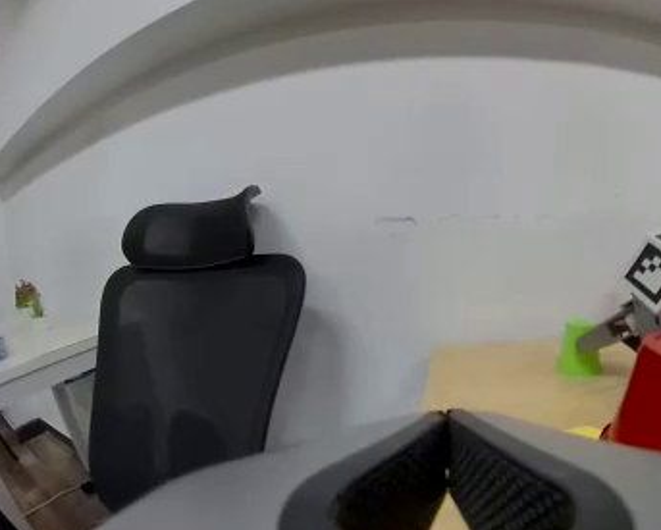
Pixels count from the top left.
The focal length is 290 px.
farther object (the black office chair located at (189, 344) | the spot at pixel (189, 428)) ... the black office chair located at (189, 344)
depth to the spot at pixel (519, 438) ... 6.8 centimeters
depth order the spot at pixel (463, 432) vs the spot at pixel (270, 326) - farther ... the spot at pixel (270, 326)
the spot at pixel (544, 432) distance from viewpoint ... 6.9 centimeters
the spot at pixel (363, 87) z-depth ... 56.6 centimeters
sensor-to-spot at pixel (421, 361) distance ... 56.5 centimeters
